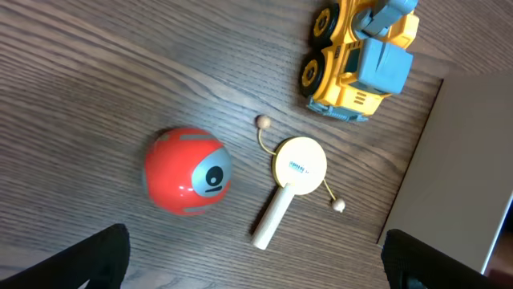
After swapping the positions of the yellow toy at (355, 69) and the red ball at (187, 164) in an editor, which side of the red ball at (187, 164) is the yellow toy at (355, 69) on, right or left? left
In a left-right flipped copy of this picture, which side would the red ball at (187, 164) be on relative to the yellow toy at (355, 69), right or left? right
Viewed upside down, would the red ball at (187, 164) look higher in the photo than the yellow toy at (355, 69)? yes
